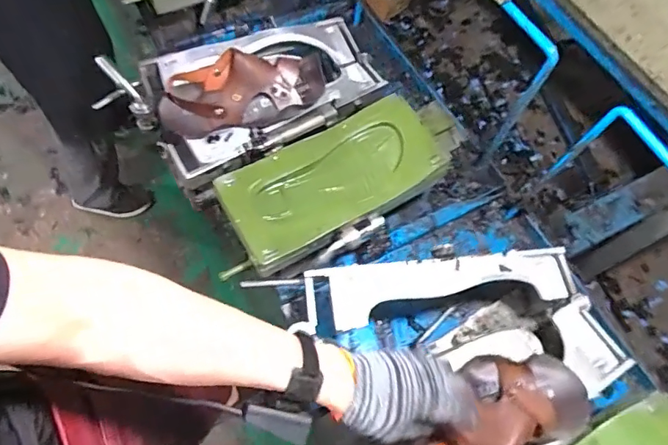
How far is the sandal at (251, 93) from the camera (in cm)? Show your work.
Endpoints: (158, 105), (324, 76)
Actual size ≈ 28.9 cm
Size in the image = √((324 - 158)² + (105 - 76)²) = 169 px
Focal length ≈ 490 px
Distance = focal length × actual size / size in the image = 490 × 28.9 / 169 = 83.8 cm
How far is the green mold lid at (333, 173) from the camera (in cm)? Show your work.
Endpoints: (233, 230), (453, 124)
Actual size ≈ 40.8 cm
Size in the image = √((453 - 233)² + (230 - 124)²) = 244 px
Distance = focal length × actual size / size in the image = 490 × 40.8 / 244 = 81.9 cm
